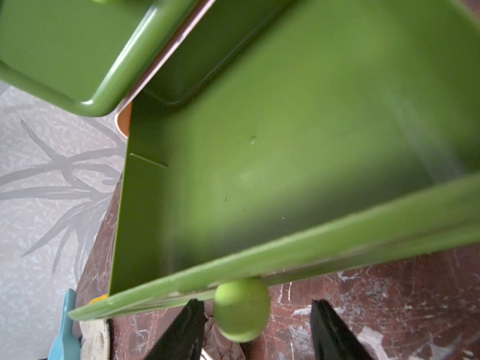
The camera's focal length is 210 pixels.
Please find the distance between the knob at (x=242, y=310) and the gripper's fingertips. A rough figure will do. ~2 centimetres.
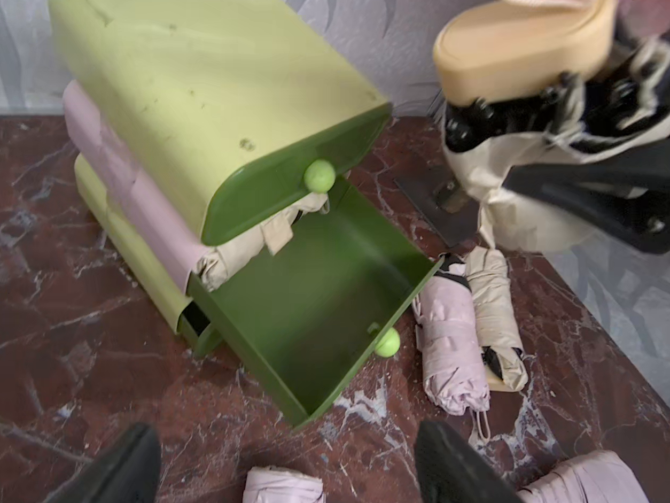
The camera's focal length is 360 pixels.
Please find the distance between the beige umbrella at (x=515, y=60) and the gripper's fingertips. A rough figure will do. ~13 centimetres.
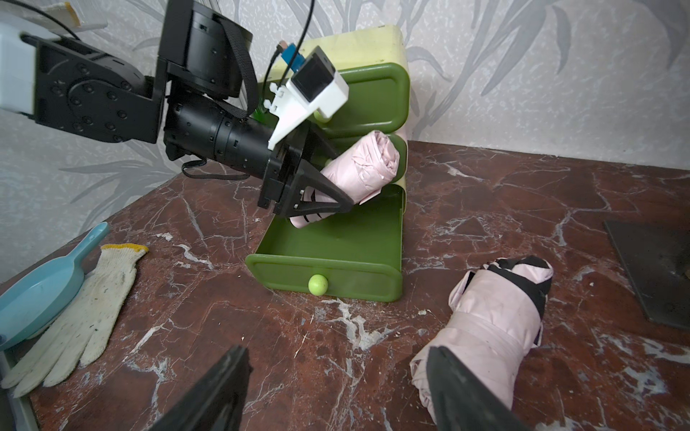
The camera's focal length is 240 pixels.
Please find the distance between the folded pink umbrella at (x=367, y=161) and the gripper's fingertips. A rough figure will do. ~20 centimetres.
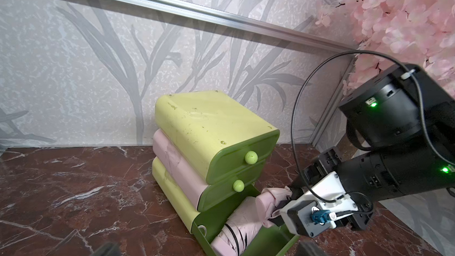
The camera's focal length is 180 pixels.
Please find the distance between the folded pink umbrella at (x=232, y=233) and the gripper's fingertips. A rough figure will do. ~31 centimetres.
